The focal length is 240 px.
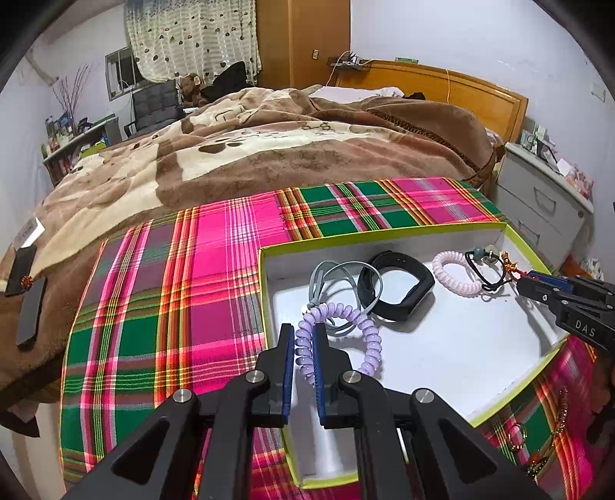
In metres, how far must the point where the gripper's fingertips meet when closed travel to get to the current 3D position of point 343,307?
0.027

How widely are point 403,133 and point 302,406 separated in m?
0.906

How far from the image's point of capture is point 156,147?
2.083ft

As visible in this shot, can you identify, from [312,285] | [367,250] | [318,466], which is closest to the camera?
[318,466]

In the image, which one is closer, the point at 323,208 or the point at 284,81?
the point at 323,208

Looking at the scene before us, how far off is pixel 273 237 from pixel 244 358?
12.2 cm

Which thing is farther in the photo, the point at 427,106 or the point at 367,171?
the point at 427,106

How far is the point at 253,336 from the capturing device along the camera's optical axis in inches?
6.06

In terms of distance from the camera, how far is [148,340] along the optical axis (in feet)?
0.479

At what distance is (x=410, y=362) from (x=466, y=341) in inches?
2.13

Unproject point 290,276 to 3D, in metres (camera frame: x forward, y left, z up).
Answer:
(0.181, 0.011, -0.006)

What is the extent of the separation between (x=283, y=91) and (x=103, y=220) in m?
1.116

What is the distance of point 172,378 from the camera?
0.128 meters

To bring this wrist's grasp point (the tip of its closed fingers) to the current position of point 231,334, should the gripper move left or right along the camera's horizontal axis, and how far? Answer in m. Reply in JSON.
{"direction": "left", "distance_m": 0.051}

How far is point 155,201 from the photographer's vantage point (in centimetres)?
40.1

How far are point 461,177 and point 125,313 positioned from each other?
79.4cm

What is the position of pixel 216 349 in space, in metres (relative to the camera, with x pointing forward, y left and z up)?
(0.146, 0.060, -0.054)

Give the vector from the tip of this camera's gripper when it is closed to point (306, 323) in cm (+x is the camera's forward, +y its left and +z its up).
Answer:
(0.2, -0.1, 0.3)

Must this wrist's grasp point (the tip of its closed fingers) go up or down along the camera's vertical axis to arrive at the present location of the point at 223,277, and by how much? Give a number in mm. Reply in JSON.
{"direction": "up", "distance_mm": 28}

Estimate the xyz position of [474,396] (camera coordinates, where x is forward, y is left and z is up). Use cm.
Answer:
(11.2, -11.6, -8.7)

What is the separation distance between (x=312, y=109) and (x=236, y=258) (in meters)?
1.097

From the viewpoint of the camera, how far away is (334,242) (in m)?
0.177

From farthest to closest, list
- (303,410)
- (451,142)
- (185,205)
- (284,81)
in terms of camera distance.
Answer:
(284,81) > (451,142) > (185,205) > (303,410)

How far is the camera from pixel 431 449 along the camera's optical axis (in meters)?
0.042

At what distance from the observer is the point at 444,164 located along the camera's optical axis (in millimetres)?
553

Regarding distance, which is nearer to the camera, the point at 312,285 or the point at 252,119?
the point at 312,285

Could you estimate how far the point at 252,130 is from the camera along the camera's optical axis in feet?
2.373
